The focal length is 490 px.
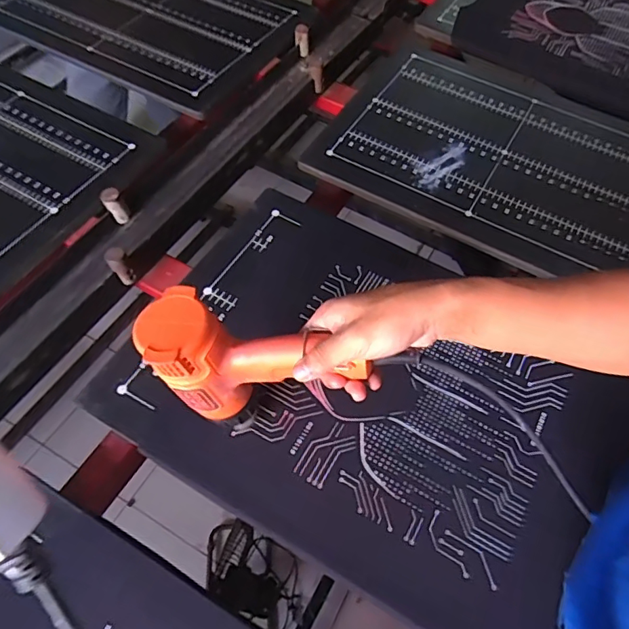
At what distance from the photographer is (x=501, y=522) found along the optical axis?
52.9 cm

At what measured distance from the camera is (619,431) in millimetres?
576

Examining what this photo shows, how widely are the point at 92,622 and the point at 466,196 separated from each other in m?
0.711

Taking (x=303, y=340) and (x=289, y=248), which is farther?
(x=289, y=248)

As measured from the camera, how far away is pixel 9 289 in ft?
2.368

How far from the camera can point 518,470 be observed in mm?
553

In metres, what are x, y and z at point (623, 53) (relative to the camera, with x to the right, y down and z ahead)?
(0.656, -0.553, 0.953)

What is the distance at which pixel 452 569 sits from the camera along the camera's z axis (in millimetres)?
512

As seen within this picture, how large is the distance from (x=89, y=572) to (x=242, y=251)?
1.363ft

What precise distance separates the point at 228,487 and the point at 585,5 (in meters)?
1.268

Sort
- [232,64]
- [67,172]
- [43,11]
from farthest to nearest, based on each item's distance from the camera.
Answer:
[43,11] > [232,64] > [67,172]

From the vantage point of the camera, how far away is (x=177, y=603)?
51.2 cm

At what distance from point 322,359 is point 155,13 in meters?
1.015

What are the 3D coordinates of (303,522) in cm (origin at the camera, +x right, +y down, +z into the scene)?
(-0.8, 21.9, 53.8)

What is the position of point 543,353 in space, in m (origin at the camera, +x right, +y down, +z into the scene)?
(0.199, 0.033, 0.407)

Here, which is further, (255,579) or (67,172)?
(255,579)

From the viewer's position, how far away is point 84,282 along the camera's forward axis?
697 mm

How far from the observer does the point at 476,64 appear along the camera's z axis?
983mm

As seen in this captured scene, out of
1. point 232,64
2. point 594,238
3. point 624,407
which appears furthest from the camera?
point 232,64

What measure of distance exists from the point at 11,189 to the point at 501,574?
2.791 feet

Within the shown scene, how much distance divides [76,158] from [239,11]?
52.6 centimetres

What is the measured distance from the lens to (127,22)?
1055mm

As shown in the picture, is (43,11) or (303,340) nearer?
(303,340)
